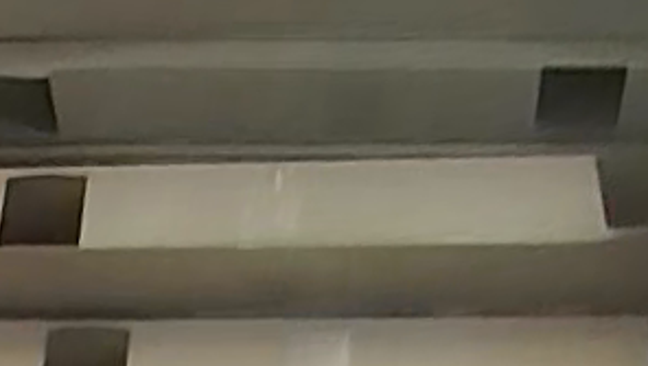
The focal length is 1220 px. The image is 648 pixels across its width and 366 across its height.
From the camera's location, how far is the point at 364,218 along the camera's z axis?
95.7 cm

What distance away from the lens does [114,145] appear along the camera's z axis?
41.93 inches

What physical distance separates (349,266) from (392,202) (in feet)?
0.199

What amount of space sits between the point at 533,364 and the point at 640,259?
11.8 cm

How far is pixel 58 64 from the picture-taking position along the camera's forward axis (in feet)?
3.293

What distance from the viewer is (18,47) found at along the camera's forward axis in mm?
1009

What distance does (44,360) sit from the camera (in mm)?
983

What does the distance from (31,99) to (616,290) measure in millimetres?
509

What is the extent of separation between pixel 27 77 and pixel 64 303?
0.195 meters

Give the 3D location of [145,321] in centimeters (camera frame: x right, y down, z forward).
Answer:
(-14.6, 11.3, 99.6)

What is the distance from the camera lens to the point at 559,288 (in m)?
0.989

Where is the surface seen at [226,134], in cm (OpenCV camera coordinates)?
(-8.3, -4.1, 104.3)

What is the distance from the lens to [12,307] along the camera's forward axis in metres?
1.001

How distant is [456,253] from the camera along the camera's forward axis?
957 mm

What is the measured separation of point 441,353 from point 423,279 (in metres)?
0.063

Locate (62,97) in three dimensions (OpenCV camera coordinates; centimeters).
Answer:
(-22.5, -7.3, 103.6)

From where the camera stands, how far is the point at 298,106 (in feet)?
3.331

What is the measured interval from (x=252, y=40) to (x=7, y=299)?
0.964 feet
